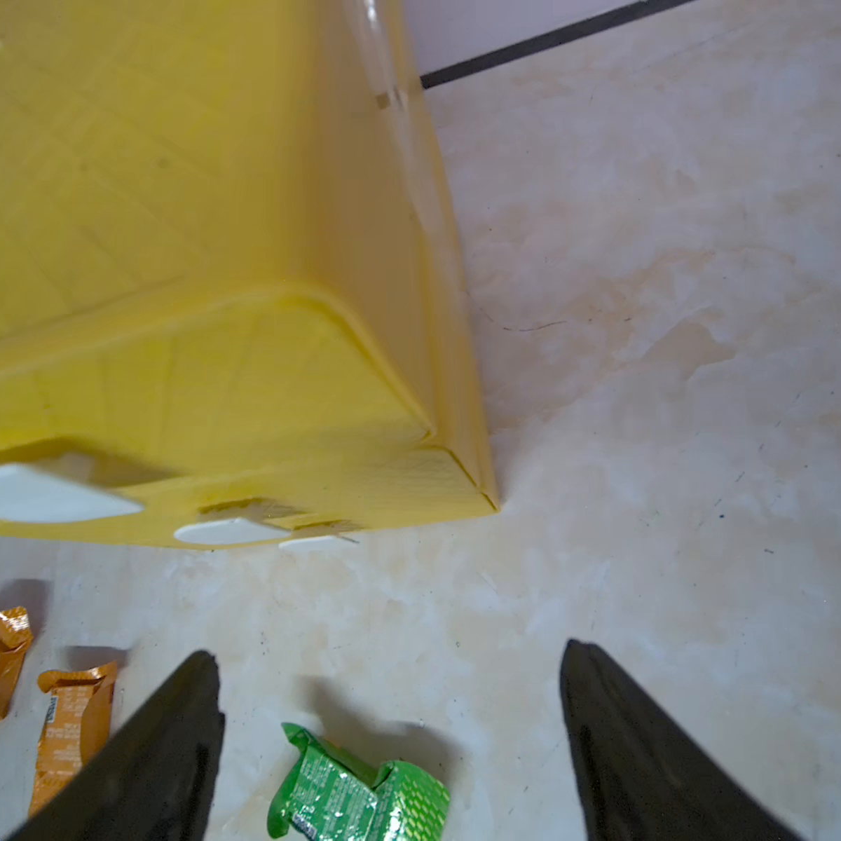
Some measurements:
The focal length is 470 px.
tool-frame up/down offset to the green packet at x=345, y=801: 17 cm down.
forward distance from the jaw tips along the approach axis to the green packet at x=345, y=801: 6 cm.
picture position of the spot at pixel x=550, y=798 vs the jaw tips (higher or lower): Lower.
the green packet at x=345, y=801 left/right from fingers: 2 cm to the left.
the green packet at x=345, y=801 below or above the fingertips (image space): Below.
